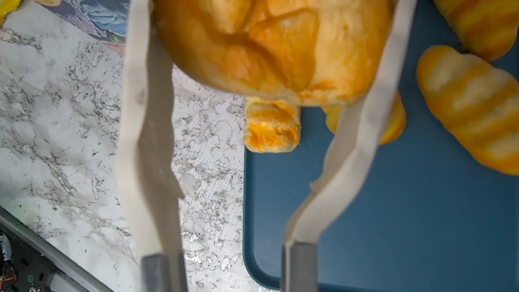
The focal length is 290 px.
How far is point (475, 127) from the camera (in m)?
0.25
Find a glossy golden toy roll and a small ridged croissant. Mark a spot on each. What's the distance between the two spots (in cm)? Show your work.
Glossy golden toy roll: at (272, 117), depth ≈ 28.7 cm
Small ridged croissant: at (473, 94), depth ≈ 25.0 cm
Gap across the image ≈ 17.1 cm
Depth gap = 28.7 − 25.0 = 3.7 cm
Distance = √(gap across the image² + depth gap²) = √(17.1² + 3.7²) = 17.5 cm
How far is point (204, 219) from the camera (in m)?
0.35
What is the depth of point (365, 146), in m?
0.07
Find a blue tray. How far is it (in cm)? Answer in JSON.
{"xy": [432, 242], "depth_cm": 28.4}
